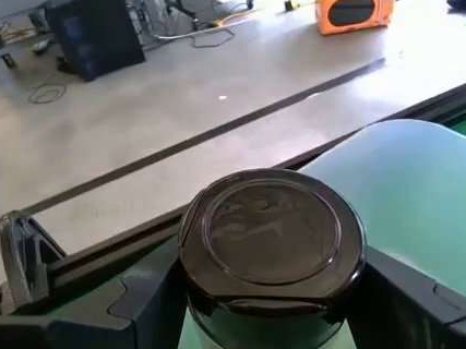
**What's the actual width across the lid seen at (272, 235)? Reply in plain English.**
Width-wise, the lid seen at (272, 235) comes in at 0.044 m.

**Compute the depth of the lid seen at (272, 235) in camera coordinates. Reply in plain English.**
The camera sees the lid seen at (272, 235) at a depth of 0.086 m.

